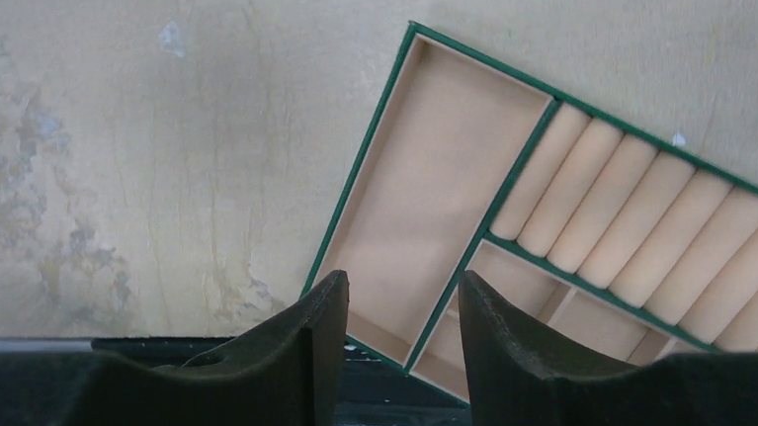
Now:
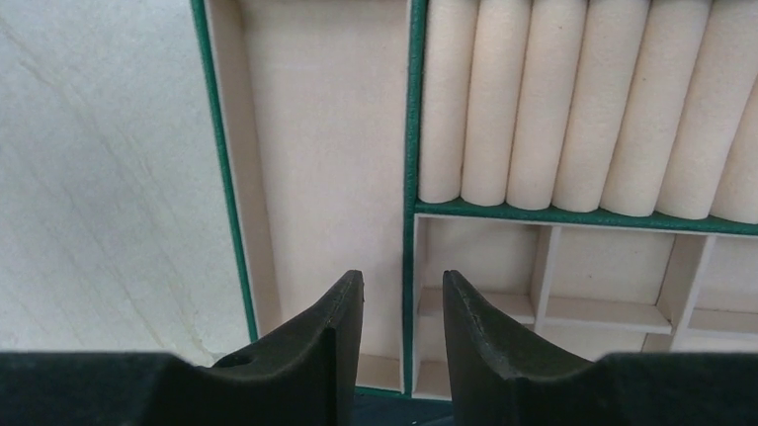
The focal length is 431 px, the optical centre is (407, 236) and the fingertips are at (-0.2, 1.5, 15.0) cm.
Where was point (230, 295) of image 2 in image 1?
[296, 239]
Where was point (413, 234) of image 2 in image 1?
[474, 252]
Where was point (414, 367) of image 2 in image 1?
[421, 351]
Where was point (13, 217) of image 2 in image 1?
[160, 108]
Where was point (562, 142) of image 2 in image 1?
[603, 233]
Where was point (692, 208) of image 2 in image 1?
[668, 314]
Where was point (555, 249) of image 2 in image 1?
[565, 304]
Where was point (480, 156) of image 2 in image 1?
[544, 219]
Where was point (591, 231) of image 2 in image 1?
[595, 302]
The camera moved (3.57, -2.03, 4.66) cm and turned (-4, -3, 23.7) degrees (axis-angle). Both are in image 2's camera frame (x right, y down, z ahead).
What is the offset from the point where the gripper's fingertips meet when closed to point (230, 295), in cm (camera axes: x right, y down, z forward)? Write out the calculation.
In image 1: (296, 239)
Lens distortion: small
Without the rotation = (296, 239) rotated by (4, 3, -23.7) degrees = (324, 249)
Disparity in x = 324 − 230 = 94 px
Pixels from centre = 324 − 407 = -83 px
Depth = (focal length × move right − pixels from centre × move ahead) / disparity = (431 × 3.57 − (-83) × 4.66) / 94 = (1538.67 − (-386.78)) / 94 = 1925.45 / 94 = 20.5 cm
Right of the camera = (x − centre x) × depth / focal length = (230 − 407) × 20.5 / 431 = -8.4 cm
Down from the camera = (y − centre y) × depth / focal length = (295 − 236) × 20.5 / 431 = 2.8 cm
From the fingertips = (right, down, depth) − fingertips = (-8.4, 2.8, 20.5) − (-0.2, 1.5, 15.0) = (-8.2, 1.3, 5.5) cm
Between the fingers? no
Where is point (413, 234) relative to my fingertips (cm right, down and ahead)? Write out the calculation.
In image 1: (474, 252)
Lens distortion: small
Without the rotation = (474, 252) rotated by (4, 3, -23.7) degrees = (491, 189)
Disparity in x = 491 − 413 = 78 px
Pixels from centre = 491 − 407 = 84 px
Depth = (focal length × move right − pixels from centre × move ahead) / disparity = (431 × 3.57 − 84 × 4.66) / 78 = (1538.67 − 391.44) / 78 = 1147.23 / 78 = 14.7 cm
Right of the camera = (x − centre x) × depth / focal length = (413 − 407) × 14.7 / 431 = 0.2 cm
Down from the camera = (y − centre y) × depth / focal length = (234 − 236) × 14.7 / 431 = -0.1 cm
From the fingertips = (right, down, depth) − fingertips = (0.2, -0.1, 14.7) − (-0.2, 1.5, 15.0) = (0.4, -1.6, -0.3) cm
Between the fingers? maybe
